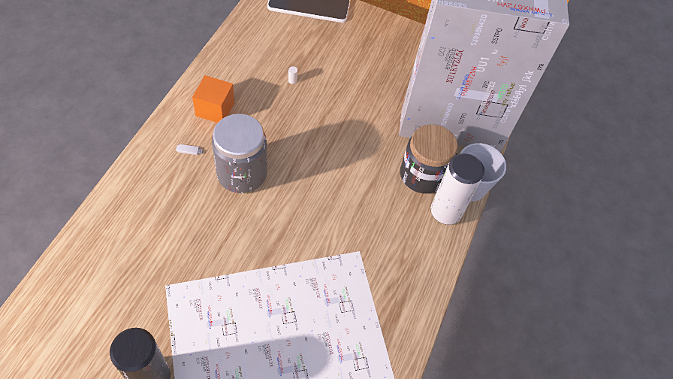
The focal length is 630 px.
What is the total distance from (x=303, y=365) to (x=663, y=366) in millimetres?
1402

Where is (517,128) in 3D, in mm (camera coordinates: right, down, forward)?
(648, -219, 2244)

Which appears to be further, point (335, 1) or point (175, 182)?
point (335, 1)

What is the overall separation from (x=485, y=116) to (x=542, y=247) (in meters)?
1.098

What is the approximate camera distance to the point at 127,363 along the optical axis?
2.398 ft

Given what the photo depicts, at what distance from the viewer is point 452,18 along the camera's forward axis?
2.831 feet

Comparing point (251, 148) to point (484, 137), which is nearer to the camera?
point (251, 148)

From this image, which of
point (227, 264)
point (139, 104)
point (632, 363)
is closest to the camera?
point (227, 264)

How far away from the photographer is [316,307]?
0.927 metres

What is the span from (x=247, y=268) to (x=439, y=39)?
44.0 centimetres

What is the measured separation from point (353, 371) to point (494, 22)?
0.522 meters

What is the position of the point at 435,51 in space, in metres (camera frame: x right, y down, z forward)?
(0.145, -0.202, 0.920)

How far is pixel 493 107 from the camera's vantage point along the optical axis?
1.006 meters

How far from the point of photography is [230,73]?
1145mm

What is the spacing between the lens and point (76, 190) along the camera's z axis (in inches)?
77.41

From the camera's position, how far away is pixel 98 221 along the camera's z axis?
3.180 ft

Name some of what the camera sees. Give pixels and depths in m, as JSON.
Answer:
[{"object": "cap", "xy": [292, 75], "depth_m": 1.124}, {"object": "can", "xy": [138, 356], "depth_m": 0.737}, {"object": "jar", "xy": [239, 153], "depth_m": 0.922}, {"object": "plug", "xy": [188, 150], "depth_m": 1.044}]

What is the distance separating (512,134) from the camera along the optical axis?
7.309 ft
